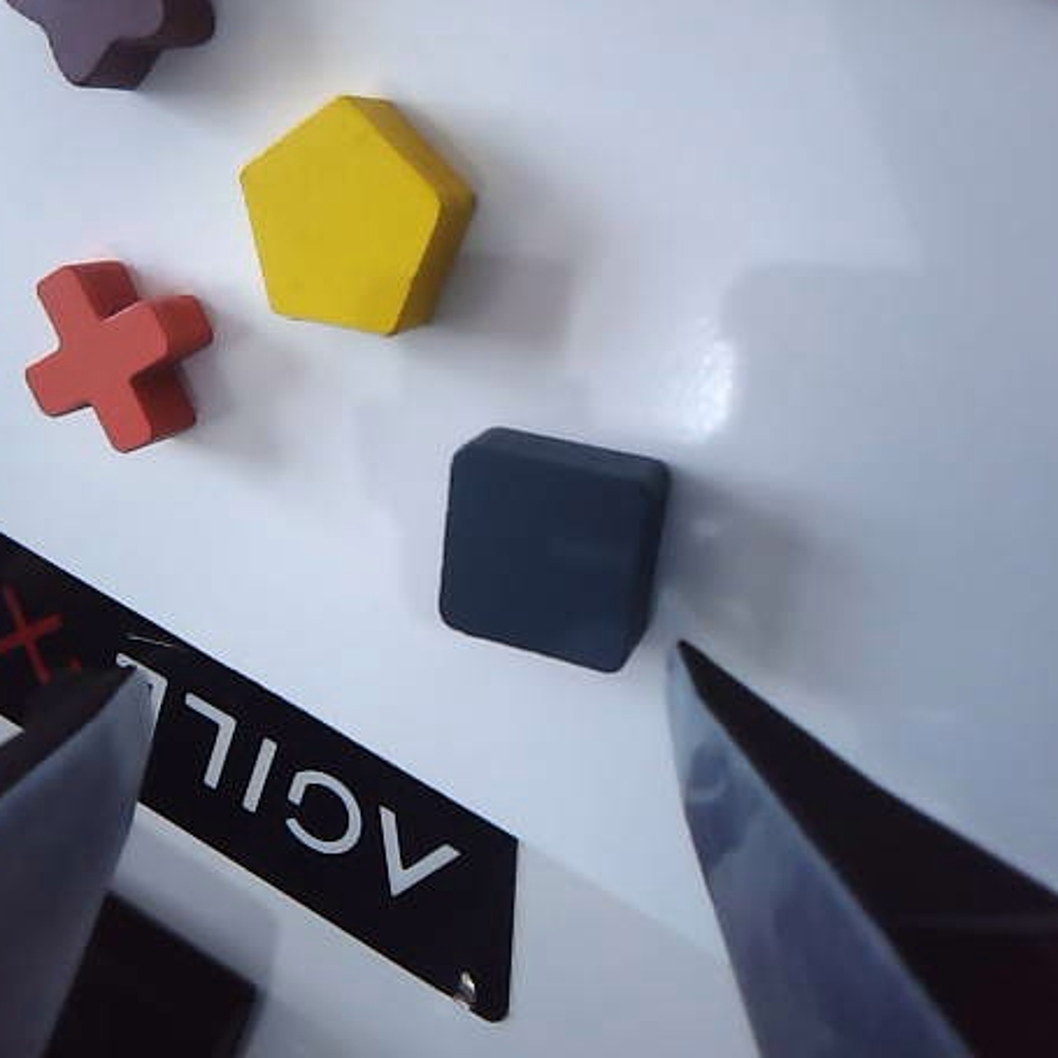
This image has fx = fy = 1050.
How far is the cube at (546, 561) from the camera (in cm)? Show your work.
Physical span: about 3.4 cm
Edges: (530, 652), (570, 439)
Span in pixels = sqrt((570 - 530)^2 + (652 - 439)^2) = 217 px
Depth = focal length * physical span / span in pixels = 1050 * 3.4 / 217 = 16.5 cm
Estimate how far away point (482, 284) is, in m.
0.167
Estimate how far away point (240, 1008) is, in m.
0.296
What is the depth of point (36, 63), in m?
0.186
